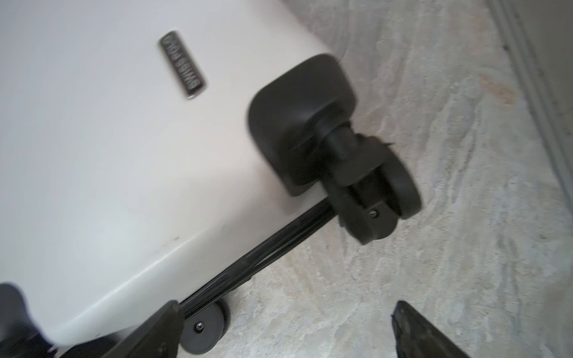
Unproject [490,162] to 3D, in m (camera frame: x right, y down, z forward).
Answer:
(0.264, -0.019, 0.289)

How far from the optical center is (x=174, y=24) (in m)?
0.155

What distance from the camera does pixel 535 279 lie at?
0.817 feet

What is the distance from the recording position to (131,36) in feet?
0.522

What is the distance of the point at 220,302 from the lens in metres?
0.291

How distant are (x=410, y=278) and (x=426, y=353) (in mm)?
243

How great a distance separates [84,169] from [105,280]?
0.068 metres

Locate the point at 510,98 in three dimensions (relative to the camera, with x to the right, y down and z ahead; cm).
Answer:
(30.0, -10.0, 30.4)

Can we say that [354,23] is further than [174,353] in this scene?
Yes

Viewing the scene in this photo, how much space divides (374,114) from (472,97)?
5.06 inches

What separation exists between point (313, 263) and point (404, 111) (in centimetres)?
24.5

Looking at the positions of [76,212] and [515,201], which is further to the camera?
[515,201]

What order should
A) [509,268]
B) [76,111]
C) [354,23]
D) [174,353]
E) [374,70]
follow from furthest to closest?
[354,23] → [374,70] → [509,268] → [76,111] → [174,353]

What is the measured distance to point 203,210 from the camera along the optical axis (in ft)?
0.405

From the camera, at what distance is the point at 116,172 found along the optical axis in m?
0.135

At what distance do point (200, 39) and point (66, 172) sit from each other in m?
0.121

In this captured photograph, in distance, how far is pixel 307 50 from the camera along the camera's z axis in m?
0.135

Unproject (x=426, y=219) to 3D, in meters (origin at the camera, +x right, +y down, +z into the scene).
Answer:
(0.183, 0.051, 0.285)

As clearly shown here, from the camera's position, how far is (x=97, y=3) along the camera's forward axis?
0.568 ft

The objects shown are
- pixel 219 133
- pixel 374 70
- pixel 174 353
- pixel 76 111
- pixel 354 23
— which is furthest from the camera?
pixel 354 23

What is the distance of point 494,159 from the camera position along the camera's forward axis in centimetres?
28.9

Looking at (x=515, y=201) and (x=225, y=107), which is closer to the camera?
(x=225, y=107)

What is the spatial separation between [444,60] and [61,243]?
47.1cm
